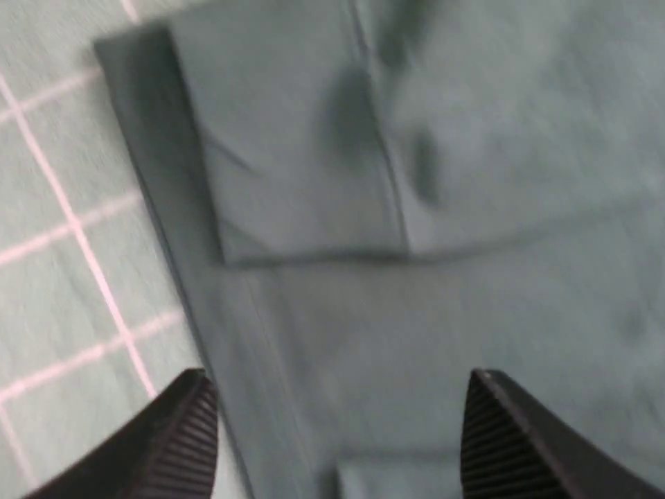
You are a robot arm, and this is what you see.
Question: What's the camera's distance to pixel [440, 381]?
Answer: 20.5 centimetres.

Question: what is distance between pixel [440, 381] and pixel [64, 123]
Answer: 15.0 centimetres.

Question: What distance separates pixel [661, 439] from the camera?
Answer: 20.5 centimetres.

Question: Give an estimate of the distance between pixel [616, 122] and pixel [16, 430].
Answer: 22.1 centimetres.

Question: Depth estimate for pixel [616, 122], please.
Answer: 19.8 centimetres.

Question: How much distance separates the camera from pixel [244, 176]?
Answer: 19.5 centimetres.

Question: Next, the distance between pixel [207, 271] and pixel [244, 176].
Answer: 3.5 centimetres.

